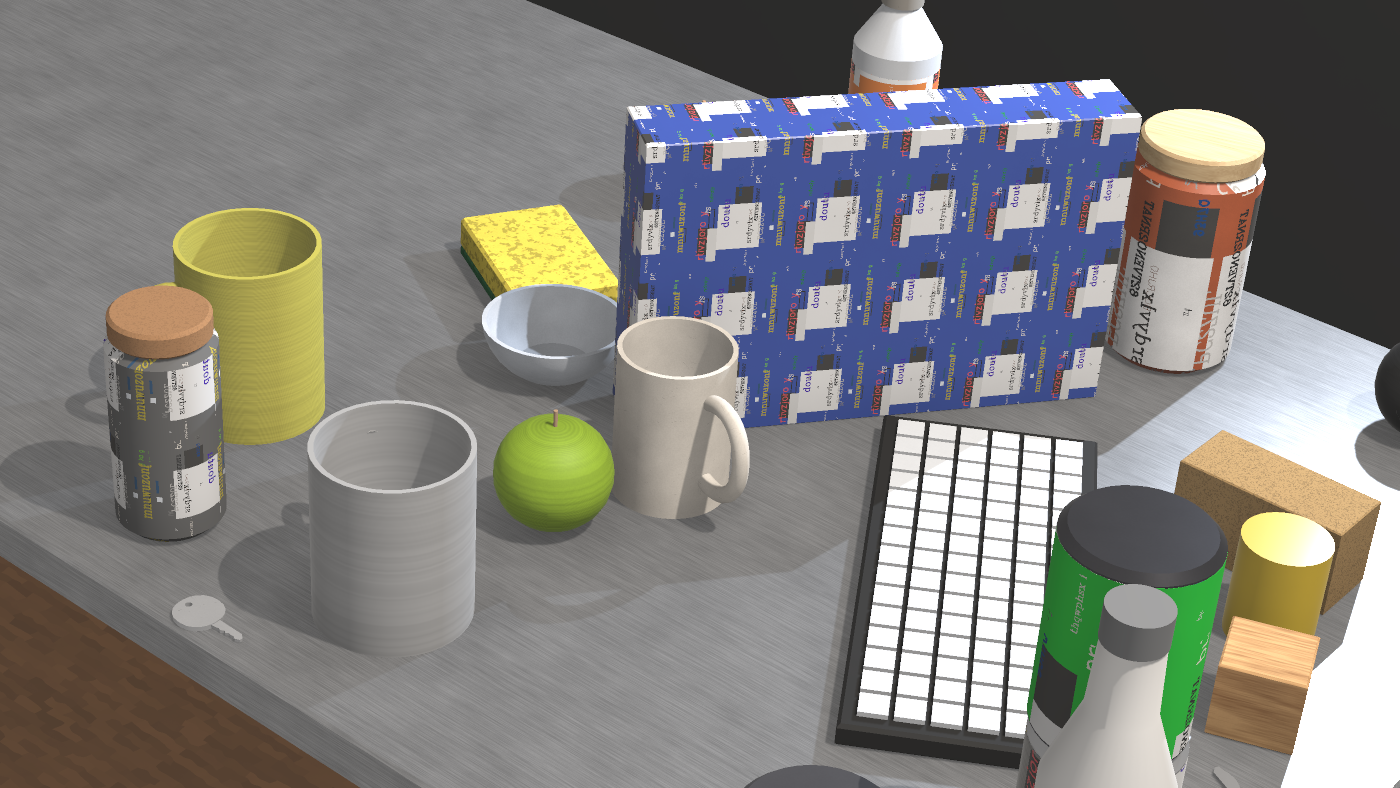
The real-world distance between point <911, 270> and the mug at <392, 540> is approximately 0.39 m.
Comparing point <35, 773> and the jar at <165, 413>, the smaller distance from the camera belongs to the jar at <165, 413>.
The key at <203, 615> lies at roughly 1.37 m from the camera.
